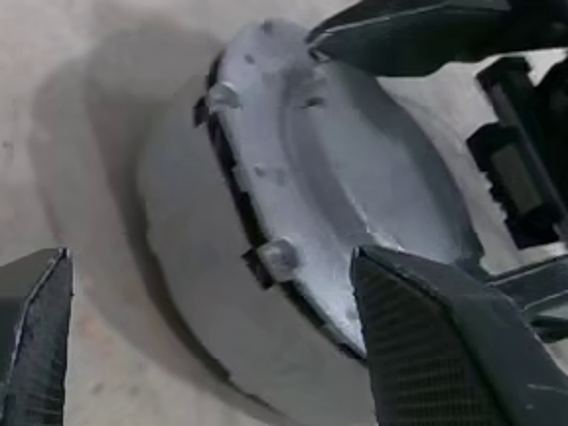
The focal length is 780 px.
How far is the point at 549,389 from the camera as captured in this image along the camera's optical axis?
7.2cm

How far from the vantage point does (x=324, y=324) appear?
0.139 metres

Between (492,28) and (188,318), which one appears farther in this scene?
(492,28)

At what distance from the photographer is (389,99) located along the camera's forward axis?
0.201 meters

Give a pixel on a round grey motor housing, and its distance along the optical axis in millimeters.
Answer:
[186, 257], 152 millimeters

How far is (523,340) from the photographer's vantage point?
7.7 cm

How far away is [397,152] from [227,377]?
6.4 centimetres

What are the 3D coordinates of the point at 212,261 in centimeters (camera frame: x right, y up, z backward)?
(-1.4, -0.9, -14.7)

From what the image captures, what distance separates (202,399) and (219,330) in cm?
1.8

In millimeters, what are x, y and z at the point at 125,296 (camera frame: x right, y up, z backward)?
(-32, -17, -156)

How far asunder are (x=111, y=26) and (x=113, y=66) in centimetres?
1.4

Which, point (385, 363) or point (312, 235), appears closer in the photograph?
point (385, 363)

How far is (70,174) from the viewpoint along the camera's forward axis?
6.37 inches

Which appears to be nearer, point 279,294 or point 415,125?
point 279,294

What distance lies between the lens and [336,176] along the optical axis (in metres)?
0.154

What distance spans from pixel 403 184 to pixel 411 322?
9.0 cm

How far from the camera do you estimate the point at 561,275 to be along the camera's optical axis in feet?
0.538

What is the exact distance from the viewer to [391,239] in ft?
0.507
